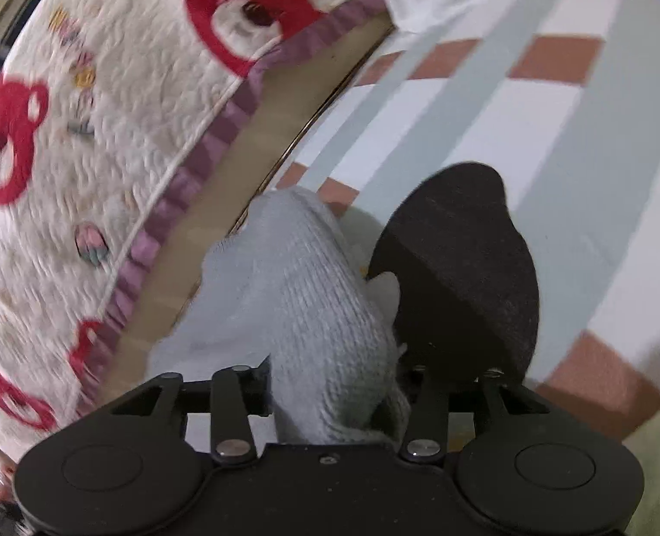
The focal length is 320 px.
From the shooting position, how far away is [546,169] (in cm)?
12.7

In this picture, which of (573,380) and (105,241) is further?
(105,241)

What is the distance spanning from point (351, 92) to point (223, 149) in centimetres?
19.3

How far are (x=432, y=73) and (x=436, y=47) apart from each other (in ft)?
0.20

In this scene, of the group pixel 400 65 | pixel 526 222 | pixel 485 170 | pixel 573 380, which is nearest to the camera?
pixel 573 380

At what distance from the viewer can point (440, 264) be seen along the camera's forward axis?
0.511 feet

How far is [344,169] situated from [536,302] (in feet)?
0.70

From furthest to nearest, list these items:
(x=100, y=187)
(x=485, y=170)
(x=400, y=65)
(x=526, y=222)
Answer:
(x=100, y=187) → (x=400, y=65) → (x=485, y=170) → (x=526, y=222)

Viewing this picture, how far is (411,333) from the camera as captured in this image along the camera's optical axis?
5.94 inches

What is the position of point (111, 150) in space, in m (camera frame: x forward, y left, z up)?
(0.356, 0.309, 0.171)

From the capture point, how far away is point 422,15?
329 mm

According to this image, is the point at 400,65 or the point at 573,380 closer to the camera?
the point at 573,380

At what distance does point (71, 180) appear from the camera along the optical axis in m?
0.35

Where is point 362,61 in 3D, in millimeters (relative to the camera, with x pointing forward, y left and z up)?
(413, -49, 315)

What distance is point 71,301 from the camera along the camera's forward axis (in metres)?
0.42

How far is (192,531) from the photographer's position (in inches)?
1.29

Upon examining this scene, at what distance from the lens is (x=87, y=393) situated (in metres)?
0.49

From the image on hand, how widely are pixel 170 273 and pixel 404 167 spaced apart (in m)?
0.41

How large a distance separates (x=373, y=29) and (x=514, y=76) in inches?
13.50

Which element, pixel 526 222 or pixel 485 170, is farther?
pixel 485 170

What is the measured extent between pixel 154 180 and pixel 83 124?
0.497 ft

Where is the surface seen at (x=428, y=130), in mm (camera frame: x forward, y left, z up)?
(215, -73, 103)

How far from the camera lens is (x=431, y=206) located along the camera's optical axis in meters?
0.18
